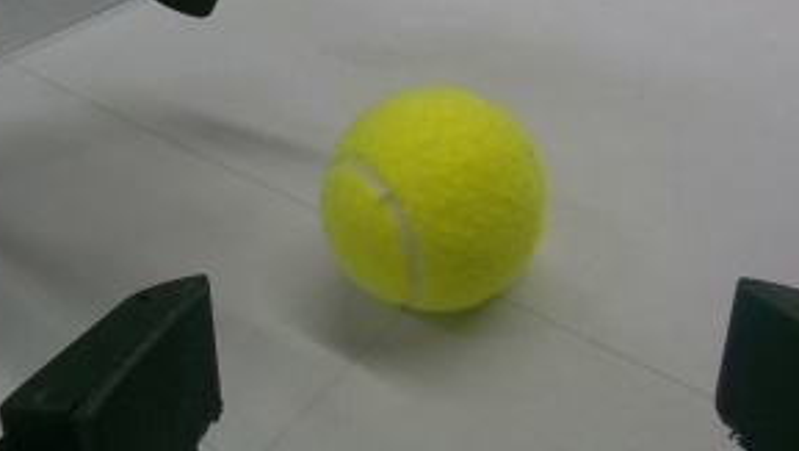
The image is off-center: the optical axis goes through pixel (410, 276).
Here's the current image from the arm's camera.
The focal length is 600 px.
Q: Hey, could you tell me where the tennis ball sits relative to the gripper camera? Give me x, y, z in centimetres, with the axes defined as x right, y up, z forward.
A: 0.6, 2.0, 15.2
